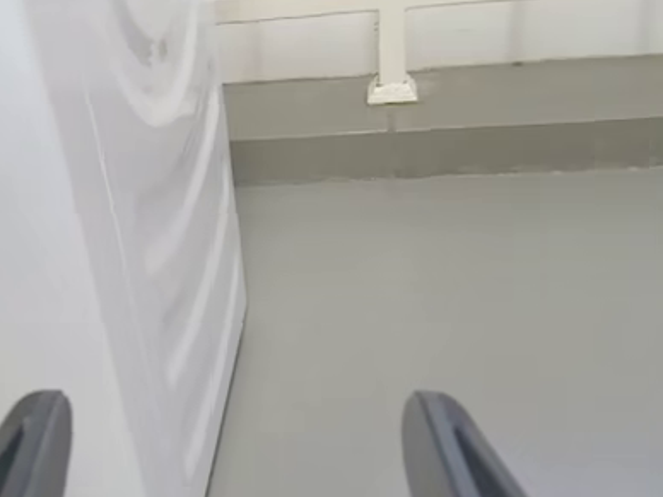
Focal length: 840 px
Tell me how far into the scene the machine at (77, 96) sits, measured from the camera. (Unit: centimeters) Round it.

41 centimeters.

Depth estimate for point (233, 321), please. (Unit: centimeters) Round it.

82 centimeters.

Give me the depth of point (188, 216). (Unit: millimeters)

648 millimeters.

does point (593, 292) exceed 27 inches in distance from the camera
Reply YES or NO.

YES.

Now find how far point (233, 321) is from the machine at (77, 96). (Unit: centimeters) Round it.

43 centimeters.

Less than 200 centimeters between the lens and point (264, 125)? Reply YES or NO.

YES.

